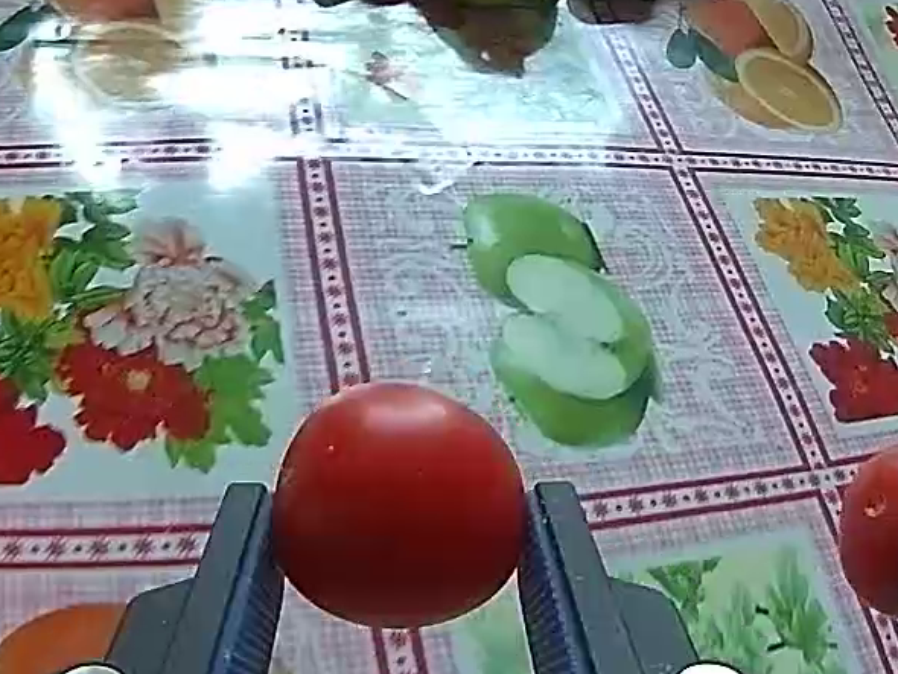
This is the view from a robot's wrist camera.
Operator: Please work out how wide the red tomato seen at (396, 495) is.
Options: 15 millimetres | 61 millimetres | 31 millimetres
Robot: 31 millimetres
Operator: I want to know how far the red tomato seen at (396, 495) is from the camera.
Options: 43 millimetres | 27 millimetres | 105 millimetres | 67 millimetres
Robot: 105 millimetres
